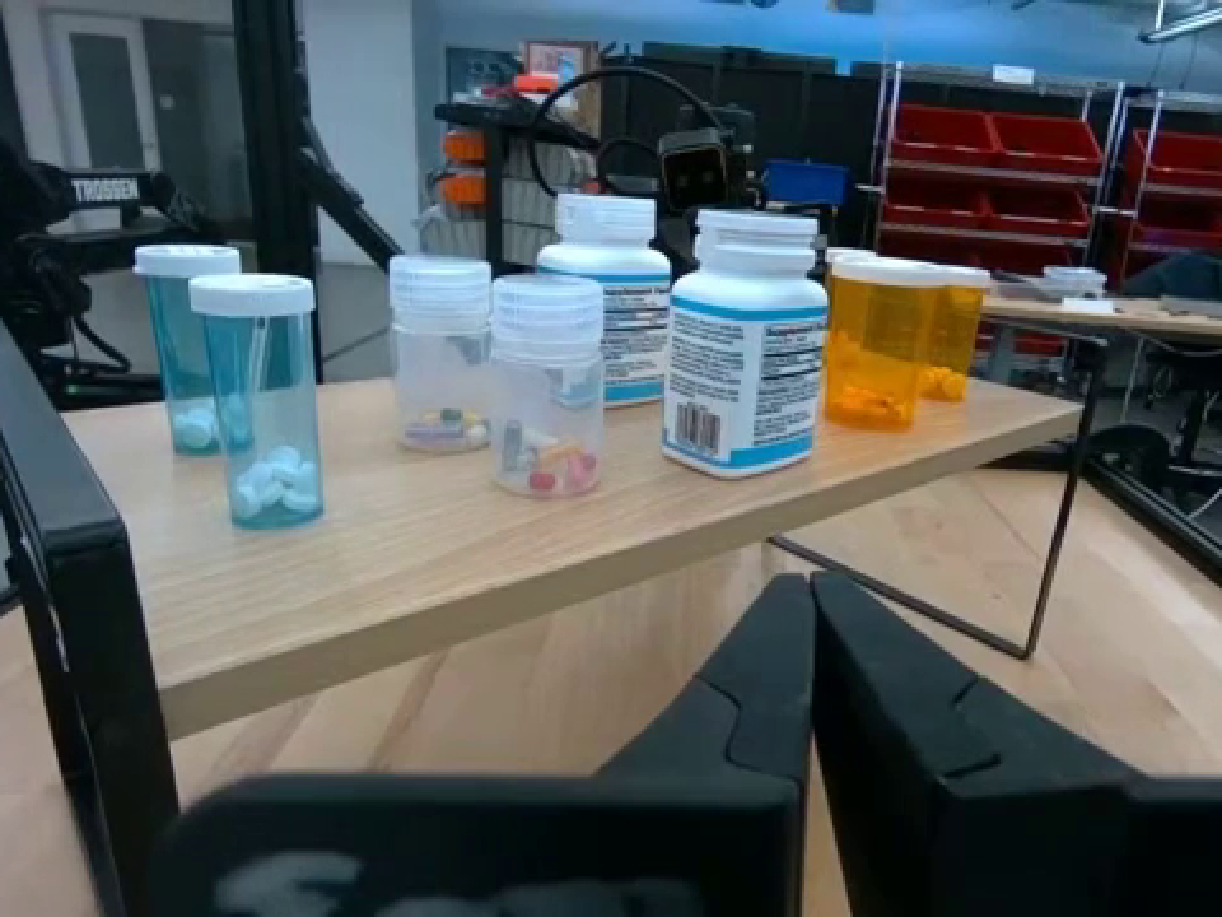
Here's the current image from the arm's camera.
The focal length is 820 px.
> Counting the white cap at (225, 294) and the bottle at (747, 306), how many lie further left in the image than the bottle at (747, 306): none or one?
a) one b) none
a
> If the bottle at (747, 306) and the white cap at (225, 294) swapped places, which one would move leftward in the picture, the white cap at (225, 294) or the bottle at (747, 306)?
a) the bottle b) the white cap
a
